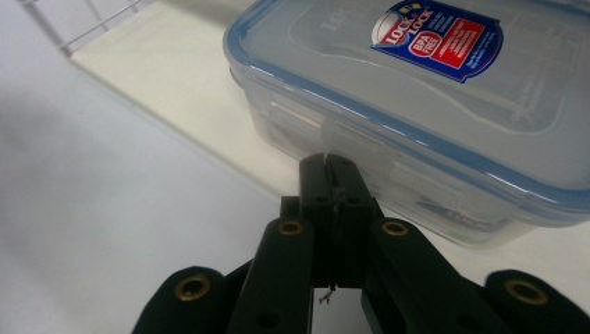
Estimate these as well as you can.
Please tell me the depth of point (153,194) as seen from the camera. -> 145 millimetres
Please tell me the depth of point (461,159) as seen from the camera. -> 70 millimetres
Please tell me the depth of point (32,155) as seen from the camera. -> 160 millimetres
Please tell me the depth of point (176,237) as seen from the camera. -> 133 millimetres
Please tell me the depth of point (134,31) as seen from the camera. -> 193 millimetres
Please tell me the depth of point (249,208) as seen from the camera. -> 139 millimetres
